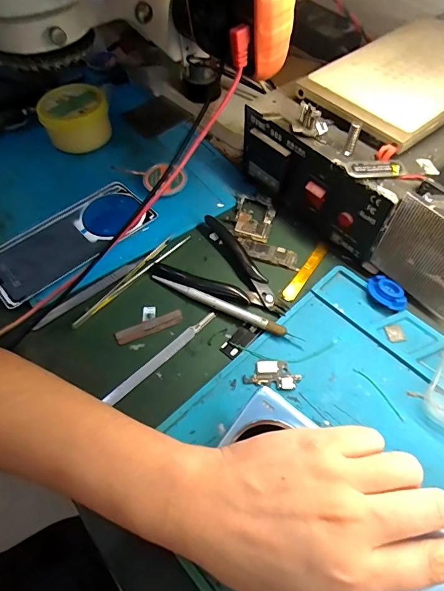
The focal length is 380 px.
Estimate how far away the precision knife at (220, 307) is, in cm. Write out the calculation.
Edge pixels: (152, 276), (286, 334)
Actual size across the view ≈ 12.4 cm
Size in pixels = √((286 − 152)² + (334 − 276)²) = 146 px
Depth = focal length × actual size ÷ size in pixels = 380 × 12.4 ÷ 146 = 32.3 cm
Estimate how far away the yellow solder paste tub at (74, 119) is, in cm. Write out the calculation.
Edge pixels: (37, 117), (109, 117)
Actual size across the view ≈ 8.2 cm
Size in pixels = 109 − 37 = 72 px
Depth = focal length × actual size ÷ size in pixels = 380 × 8.2 ÷ 72 = 43.3 cm
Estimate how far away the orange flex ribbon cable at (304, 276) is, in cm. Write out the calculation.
Edge pixels: (326, 246), (284, 300)
Actual size across the view ≈ 6.2 cm
Size in pixels = √((326 − 284)² + (300 − 246)²) = 68 px
Depth = focal length × actual size ÷ size in pixels = 380 × 6.2 ÷ 68 = 34.6 cm
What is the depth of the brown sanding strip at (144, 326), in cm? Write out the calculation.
Edge pixels: (115, 340), (182, 314)
Actual size across the view ≈ 5.9 cm
Size in pixels = √((182 − 115)² + (340 − 314)²) = 72 px
Depth = focal length × actual size ÷ size in pixels = 380 × 5.9 ÷ 72 = 31.1 cm
